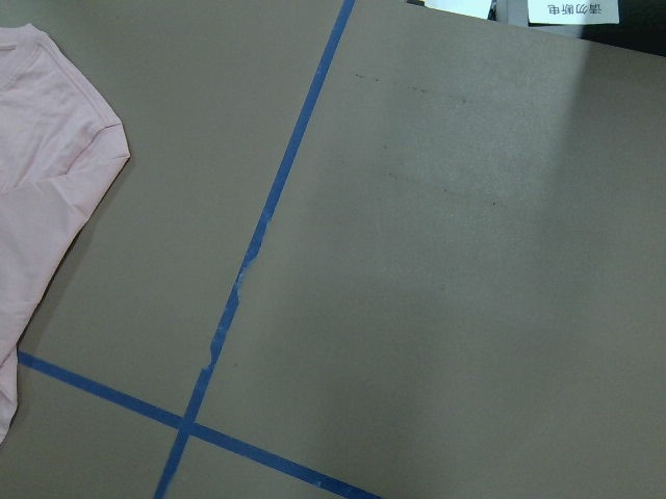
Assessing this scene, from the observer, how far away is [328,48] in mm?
430

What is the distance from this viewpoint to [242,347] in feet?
1.27

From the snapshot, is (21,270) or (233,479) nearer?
(233,479)

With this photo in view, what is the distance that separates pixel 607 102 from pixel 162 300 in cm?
39.9

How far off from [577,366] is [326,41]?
0.34 meters

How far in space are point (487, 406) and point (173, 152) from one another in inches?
13.21

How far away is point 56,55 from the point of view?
0.46 meters

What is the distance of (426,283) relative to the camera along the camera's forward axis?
37.8 centimetres

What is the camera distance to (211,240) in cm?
40.8

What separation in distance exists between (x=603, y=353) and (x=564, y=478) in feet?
0.30

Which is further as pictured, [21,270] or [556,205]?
[21,270]

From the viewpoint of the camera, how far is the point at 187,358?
1.278 ft

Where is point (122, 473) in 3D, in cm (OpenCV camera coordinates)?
(-16.7, 17.8, 37.7)

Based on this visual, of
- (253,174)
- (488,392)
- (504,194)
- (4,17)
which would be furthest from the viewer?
(4,17)

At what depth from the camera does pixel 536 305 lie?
36.5 centimetres

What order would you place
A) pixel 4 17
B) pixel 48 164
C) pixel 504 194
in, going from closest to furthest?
pixel 504 194 < pixel 48 164 < pixel 4 17

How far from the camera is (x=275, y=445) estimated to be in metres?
0.37

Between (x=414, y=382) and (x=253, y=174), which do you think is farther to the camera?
(x=253, y=174)

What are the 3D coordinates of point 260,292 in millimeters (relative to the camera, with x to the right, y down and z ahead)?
(-60, 37, 393)

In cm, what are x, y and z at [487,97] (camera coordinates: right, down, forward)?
(12.8, -12.6, 40.3)

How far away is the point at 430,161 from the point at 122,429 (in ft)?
1.08

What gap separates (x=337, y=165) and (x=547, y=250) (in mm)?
181

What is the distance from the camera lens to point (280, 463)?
0.36 metres
